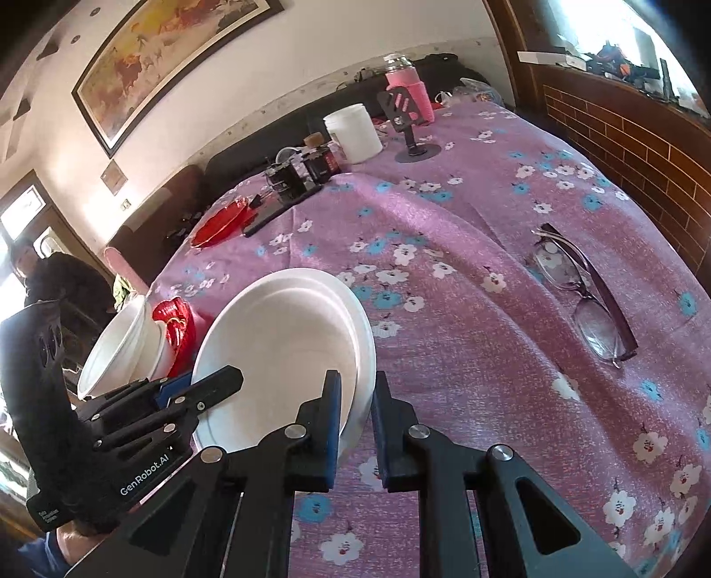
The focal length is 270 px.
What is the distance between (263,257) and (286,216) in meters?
0.10

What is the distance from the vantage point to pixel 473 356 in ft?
0.55

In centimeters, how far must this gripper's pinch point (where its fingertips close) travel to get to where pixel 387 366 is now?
6.5

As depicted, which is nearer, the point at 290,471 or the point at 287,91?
the point at 290,471

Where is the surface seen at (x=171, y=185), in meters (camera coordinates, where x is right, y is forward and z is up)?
(-1.198, 1.408, 0.813)

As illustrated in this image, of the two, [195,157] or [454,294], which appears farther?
[195,157]

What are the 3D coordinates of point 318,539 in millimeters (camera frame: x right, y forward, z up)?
(-20, 123, -143)

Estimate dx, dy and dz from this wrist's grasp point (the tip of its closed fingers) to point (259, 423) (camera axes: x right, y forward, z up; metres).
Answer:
(-0.062, 0.034, -0.041)

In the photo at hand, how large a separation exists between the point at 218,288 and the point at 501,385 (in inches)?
14.76

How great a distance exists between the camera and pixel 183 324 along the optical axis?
278 millimetres

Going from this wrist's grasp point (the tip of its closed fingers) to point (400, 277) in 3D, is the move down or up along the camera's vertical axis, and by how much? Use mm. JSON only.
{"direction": "up", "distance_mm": 63}

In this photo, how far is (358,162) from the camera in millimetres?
466

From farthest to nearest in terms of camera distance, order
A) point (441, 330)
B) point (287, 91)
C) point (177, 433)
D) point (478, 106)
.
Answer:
point (287, 91)
point (478, 106)
point (441, 330)
point (177, 433)

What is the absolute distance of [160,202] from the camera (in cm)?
130.0

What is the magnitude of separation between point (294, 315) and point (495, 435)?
145 millimetres

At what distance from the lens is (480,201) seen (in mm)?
263

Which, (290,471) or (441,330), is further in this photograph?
(441,330)

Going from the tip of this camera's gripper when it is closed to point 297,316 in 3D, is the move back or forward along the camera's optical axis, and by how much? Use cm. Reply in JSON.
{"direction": "forward", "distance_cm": 4.6}

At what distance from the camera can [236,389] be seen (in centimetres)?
16.4

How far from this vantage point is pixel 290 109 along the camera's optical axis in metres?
1.40

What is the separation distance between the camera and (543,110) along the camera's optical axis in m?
0.81

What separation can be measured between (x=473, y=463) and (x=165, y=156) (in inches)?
97.35

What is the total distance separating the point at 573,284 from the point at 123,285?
10.274 feet

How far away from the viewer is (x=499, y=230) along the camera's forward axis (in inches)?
8.90

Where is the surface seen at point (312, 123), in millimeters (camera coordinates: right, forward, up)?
(-216, 1280, 1035)

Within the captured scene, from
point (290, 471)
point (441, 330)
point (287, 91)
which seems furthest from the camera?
point (287, 91)

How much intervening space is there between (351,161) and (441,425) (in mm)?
479
